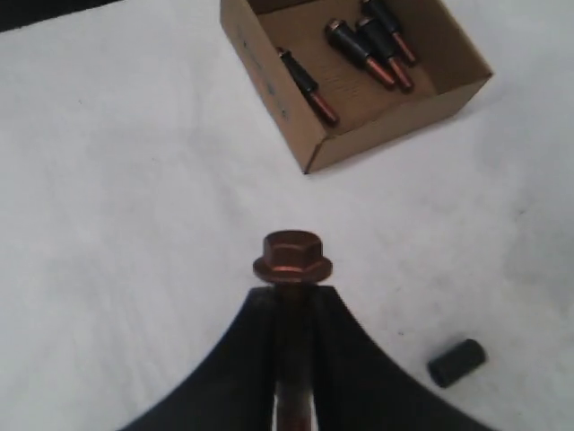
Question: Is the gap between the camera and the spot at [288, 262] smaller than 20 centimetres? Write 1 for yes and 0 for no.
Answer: 1

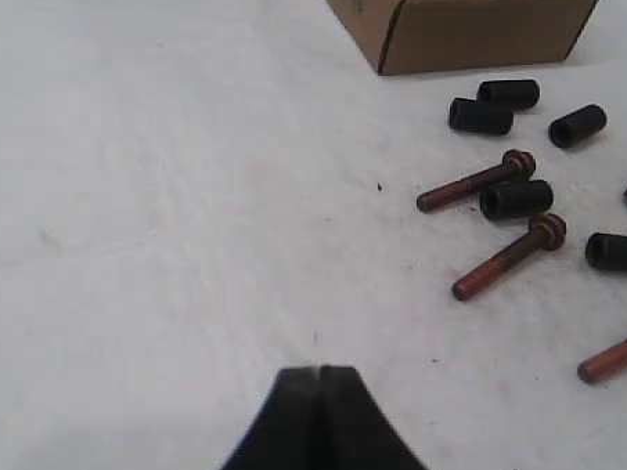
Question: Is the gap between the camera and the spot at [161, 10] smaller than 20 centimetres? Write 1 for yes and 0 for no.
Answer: 0

